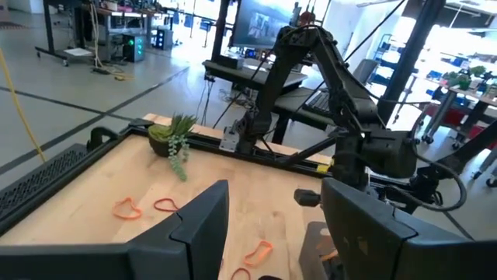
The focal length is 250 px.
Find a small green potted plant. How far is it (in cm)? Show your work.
Location: (166, 135)
Opposite edges: (149, 142), (188, 148)
Size in pixels = √((188 - 149)² + (148 - 142)²) = 39 px
Physical size ≈ 10.6 cm
Distance = focal length · physical size / size in pixels = 250 · 10.6 / 39 = 67.9 cm
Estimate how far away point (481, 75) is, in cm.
383.7
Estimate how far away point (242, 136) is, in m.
0.80
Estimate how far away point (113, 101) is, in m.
2.93
